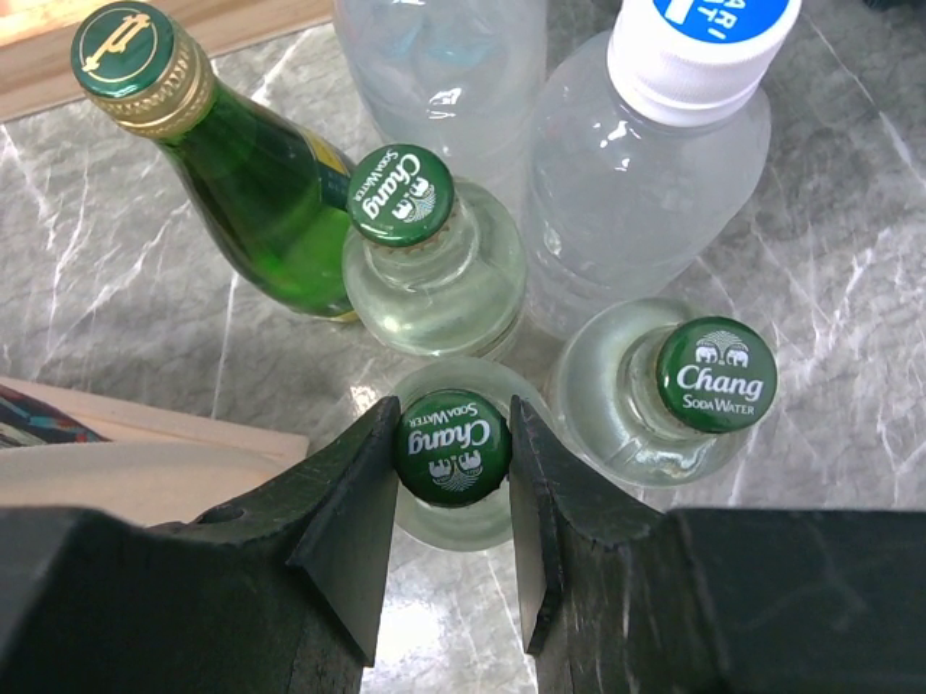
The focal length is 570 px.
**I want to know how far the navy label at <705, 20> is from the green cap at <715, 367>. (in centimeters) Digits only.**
6.9

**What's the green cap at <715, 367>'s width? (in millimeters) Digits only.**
26

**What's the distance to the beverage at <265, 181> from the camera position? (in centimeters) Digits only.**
17.6

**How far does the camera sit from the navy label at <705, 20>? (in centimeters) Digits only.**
9.7

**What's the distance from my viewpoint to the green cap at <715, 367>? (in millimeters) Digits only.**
126

